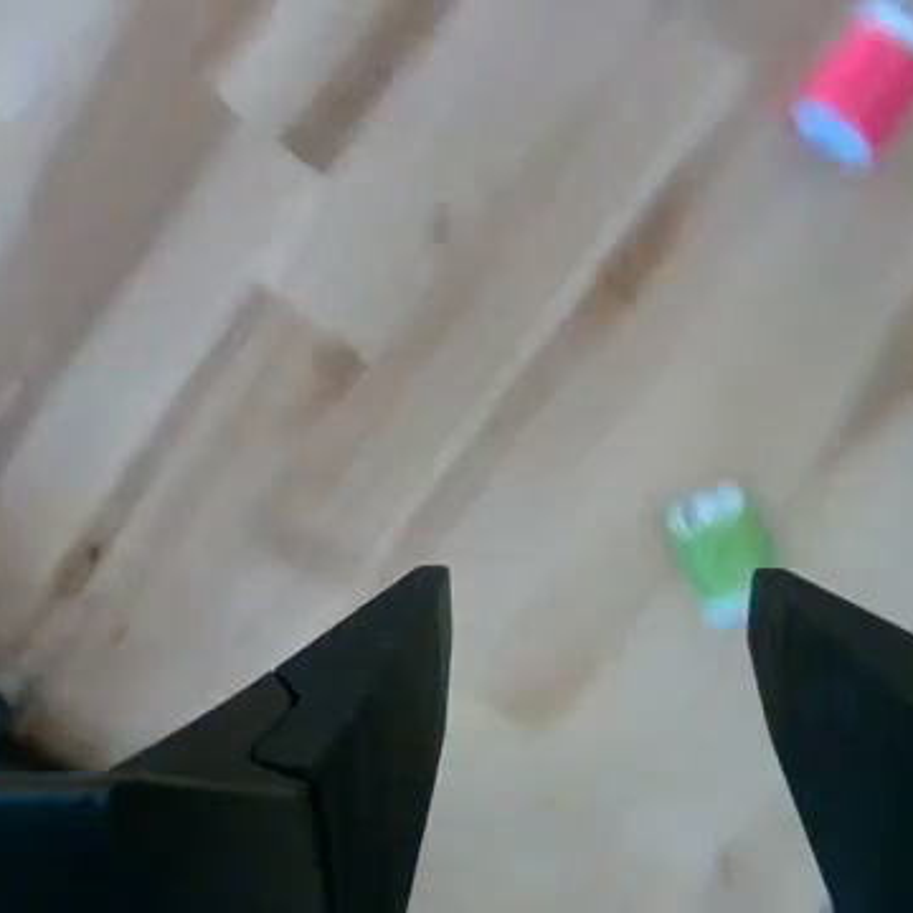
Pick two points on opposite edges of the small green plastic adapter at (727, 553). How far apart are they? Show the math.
Real size: about 3.4 cm
Opposite edges: (682, 575), (769, 534)
Size in the image = sqrt((769 - 682)^2 + (575 - 534)^2) = 96 px
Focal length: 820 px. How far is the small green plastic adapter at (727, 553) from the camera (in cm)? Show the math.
Distance = focal length * real size / size in the image = 820 * 3.4 / 96 = 29.0 cm
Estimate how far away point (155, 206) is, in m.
0.260
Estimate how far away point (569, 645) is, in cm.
29.8
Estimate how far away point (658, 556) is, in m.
0.294
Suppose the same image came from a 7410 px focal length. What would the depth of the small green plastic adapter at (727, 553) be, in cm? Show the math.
Distance = focal length * real size / size in the image = 7410 * 3.4 / 96 = 262.4 cm
